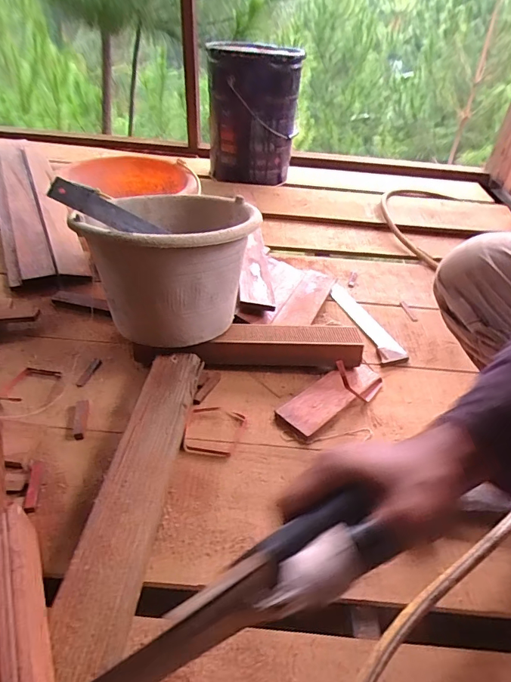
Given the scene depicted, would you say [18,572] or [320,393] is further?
[320,393]

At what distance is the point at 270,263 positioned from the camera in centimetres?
95.7

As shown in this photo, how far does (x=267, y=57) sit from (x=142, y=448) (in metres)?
1.194

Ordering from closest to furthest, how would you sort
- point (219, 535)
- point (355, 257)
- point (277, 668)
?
point (277, 668) → point (219, 535) → point (355, 257)

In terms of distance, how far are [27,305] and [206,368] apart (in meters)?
0.374

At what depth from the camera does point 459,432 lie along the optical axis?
285mm

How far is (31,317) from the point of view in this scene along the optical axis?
774 mm

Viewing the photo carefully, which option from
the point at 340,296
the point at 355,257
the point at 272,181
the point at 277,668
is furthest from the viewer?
the point at 272,181

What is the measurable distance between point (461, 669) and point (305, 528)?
0.309 m

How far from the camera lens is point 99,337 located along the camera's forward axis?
0.769 meters

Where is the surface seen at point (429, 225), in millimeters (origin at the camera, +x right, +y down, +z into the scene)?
(511, -338, 1256)

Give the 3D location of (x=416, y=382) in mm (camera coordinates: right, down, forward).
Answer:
(277, 72, 735)

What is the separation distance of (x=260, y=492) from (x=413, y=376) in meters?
0.360

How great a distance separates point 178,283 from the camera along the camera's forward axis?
0.587m

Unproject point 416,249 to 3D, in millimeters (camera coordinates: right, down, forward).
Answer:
(431, -245, 1143)

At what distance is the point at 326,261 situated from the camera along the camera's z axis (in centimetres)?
104.6

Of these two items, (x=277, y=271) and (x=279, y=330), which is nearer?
(x=279, y=330)

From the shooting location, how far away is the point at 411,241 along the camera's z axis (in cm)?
117.5

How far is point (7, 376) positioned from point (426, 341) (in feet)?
2.438

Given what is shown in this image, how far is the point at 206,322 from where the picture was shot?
0.662 metres

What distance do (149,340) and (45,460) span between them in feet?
0.703

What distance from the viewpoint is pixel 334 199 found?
4.439ft

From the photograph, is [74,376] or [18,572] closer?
[18,572]
